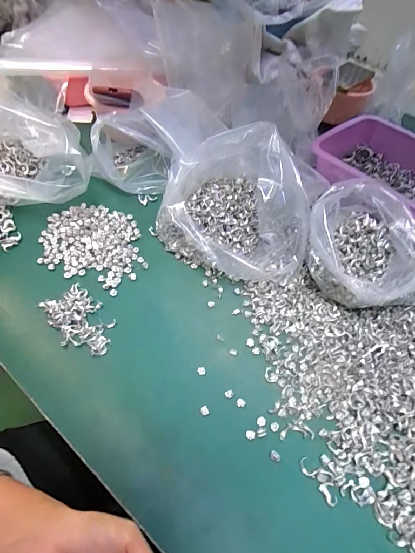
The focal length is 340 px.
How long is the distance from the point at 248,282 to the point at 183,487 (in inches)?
10.56

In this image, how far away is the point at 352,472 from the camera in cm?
34.4

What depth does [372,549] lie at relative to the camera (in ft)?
1.006

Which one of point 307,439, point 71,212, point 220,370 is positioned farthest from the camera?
point 71,212

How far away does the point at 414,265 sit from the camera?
40.7cm

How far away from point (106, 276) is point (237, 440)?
27.2 centimetres

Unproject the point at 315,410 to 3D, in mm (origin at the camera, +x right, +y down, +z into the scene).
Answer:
(122, 152, 380)

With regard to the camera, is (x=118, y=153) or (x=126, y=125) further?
(x=118, y=153)

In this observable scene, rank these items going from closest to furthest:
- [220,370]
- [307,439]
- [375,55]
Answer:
[307,439], [220,370], [375,55]

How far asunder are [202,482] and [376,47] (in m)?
2.105

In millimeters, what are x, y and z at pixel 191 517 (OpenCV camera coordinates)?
(-15, 222, 310)

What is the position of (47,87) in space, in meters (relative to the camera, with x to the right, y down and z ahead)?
(-0.323, -0.380, 0.675)

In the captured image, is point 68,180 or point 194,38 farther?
point 194,38

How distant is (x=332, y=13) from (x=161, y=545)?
974 mm

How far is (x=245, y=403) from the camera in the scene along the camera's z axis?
1.244 feet

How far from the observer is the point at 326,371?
407 mm

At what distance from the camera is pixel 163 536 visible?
299mm

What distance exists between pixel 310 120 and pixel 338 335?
0.412 meters

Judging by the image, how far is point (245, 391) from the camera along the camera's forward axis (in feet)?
1.272

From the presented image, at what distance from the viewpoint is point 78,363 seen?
39.3 cm

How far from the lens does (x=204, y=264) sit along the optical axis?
494 millimetres

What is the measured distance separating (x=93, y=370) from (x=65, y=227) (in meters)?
0.237
